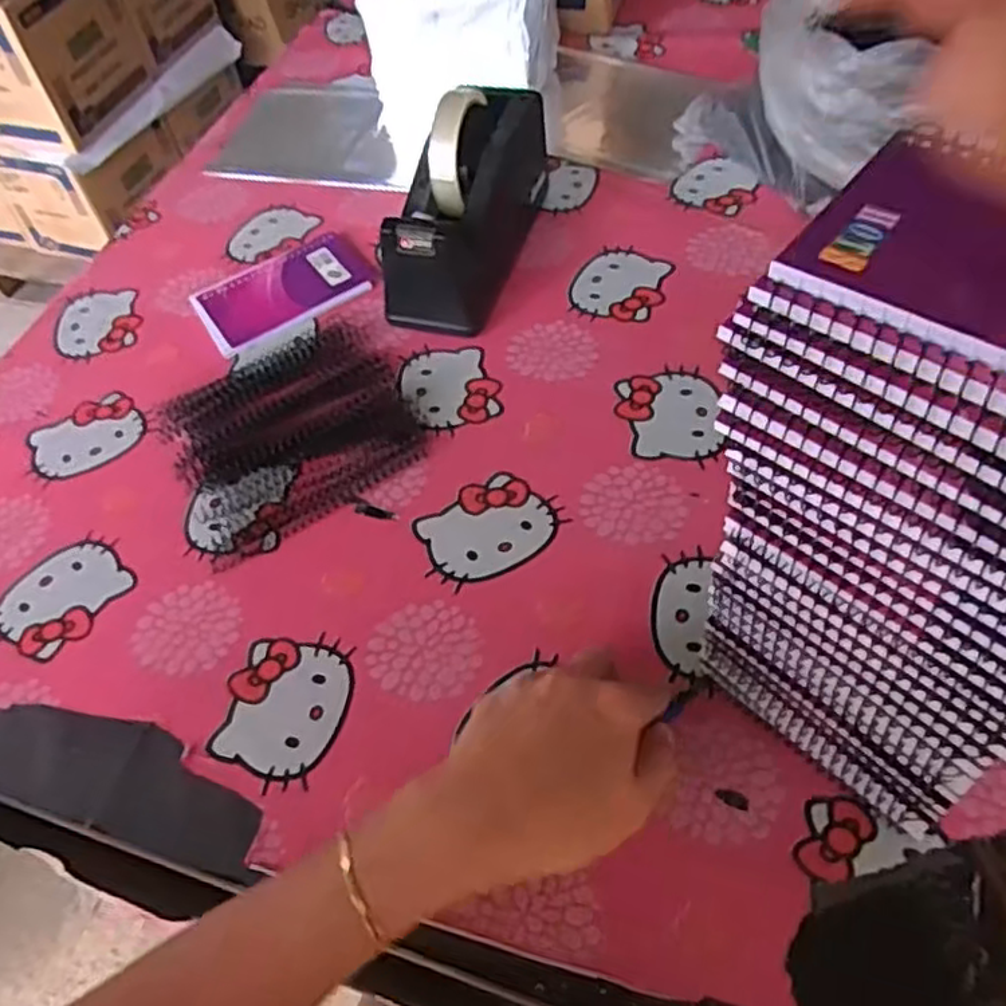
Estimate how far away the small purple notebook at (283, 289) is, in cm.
67.9
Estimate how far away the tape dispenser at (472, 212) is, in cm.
64.0
